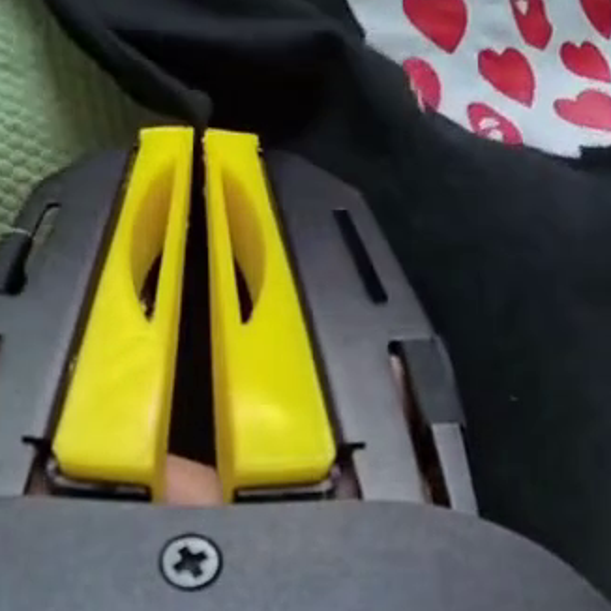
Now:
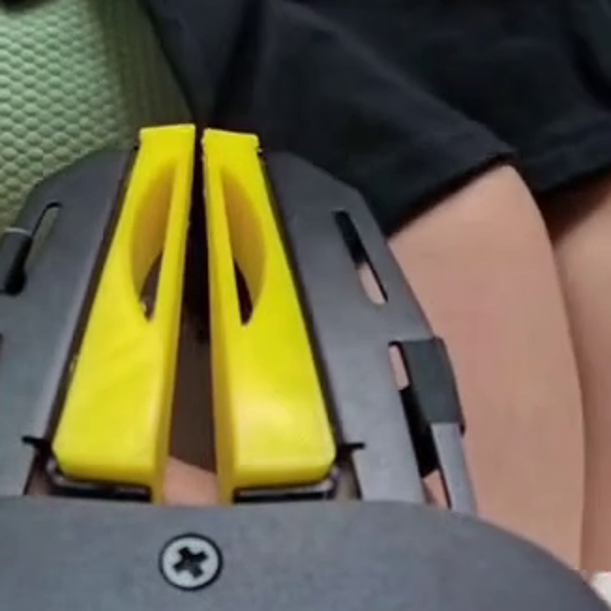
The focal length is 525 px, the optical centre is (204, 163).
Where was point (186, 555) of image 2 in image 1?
on the gripper
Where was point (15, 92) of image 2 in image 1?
out of view
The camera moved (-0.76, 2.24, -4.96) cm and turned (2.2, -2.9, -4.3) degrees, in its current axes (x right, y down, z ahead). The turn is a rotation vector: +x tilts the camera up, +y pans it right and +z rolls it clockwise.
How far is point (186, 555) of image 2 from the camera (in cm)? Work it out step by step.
In image 1: it moves with the camera, so can't triangulate
Depth by eye ≈ 4.9 cm
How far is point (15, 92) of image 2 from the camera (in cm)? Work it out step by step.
In image 1: out of view, so can't triangulate
Depth by eye ≈ 28.5 cm
